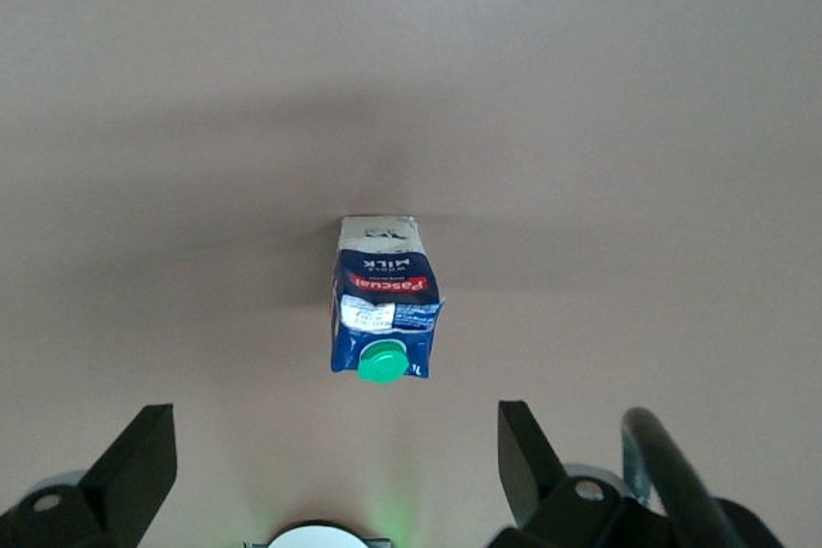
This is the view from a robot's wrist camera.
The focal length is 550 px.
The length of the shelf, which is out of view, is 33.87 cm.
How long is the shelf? 33.87 cm
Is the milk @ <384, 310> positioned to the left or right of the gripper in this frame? right
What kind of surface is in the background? A plain, pale greyish surface
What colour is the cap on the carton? The cap is green.
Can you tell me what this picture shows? A carton of Pascual milk with a green cap sits on a plain pale surface, with dark gripper parts visible along the bottom edge.
